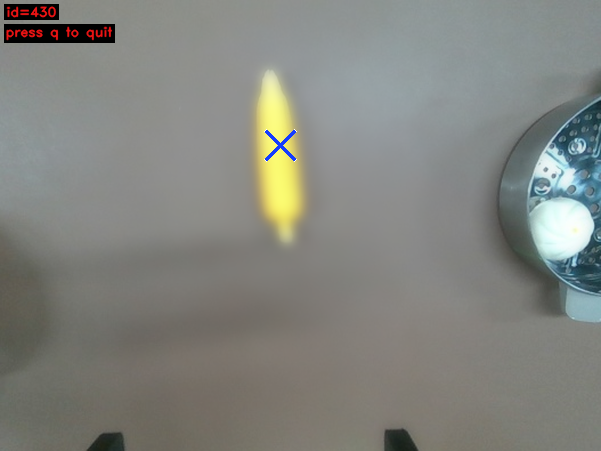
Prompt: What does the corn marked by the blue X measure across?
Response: 49 millimeters

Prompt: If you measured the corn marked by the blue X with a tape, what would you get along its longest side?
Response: 212 millimeters

